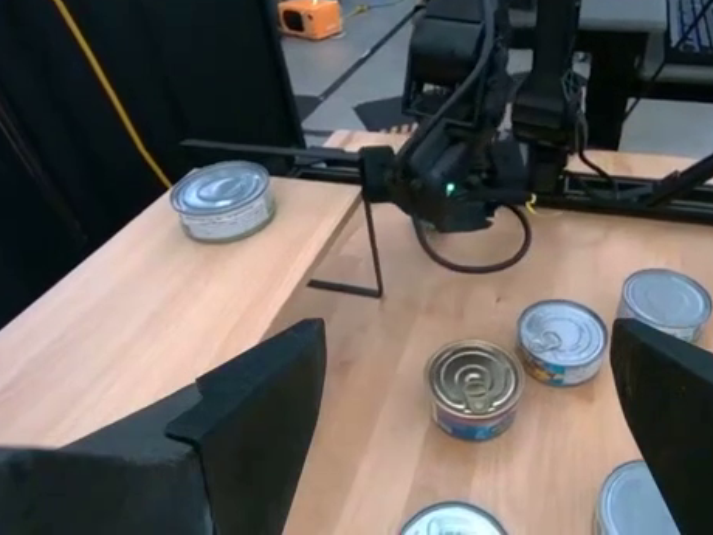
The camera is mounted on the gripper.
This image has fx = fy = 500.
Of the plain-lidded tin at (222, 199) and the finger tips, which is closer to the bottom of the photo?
The finger tips.
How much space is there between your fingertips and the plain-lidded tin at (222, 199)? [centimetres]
Roughly 35.6cm.
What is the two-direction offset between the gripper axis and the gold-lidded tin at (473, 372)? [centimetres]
Right 3.8cm / down 18.9cm.
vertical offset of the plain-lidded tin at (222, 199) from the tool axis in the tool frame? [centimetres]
Down 3.8cm.
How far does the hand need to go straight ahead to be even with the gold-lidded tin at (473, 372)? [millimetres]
Roughly 287mm.
